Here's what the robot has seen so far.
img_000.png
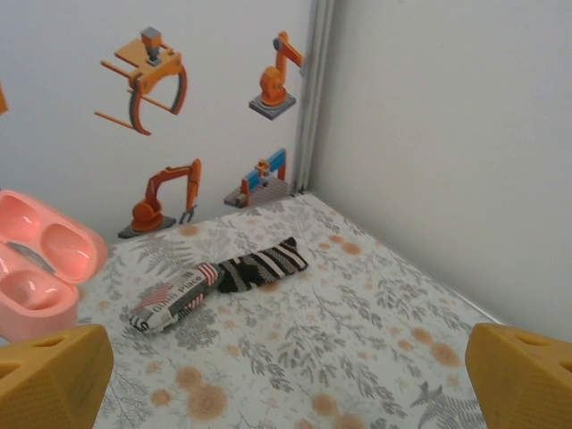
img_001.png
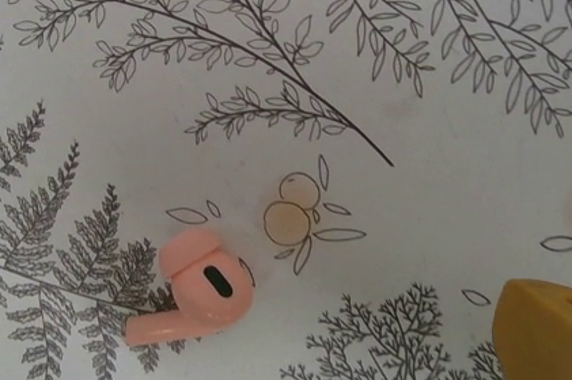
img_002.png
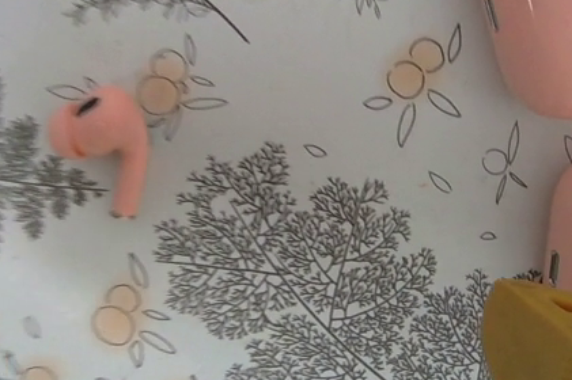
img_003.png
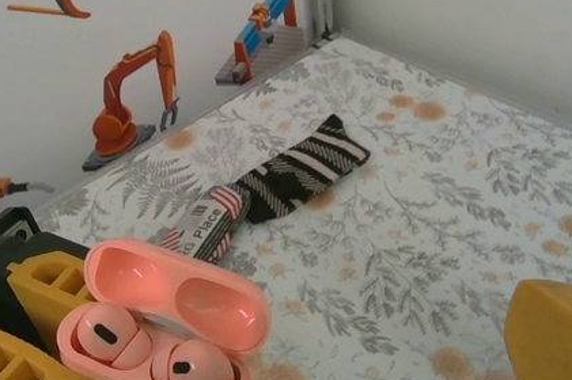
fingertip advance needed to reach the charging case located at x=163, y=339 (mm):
44
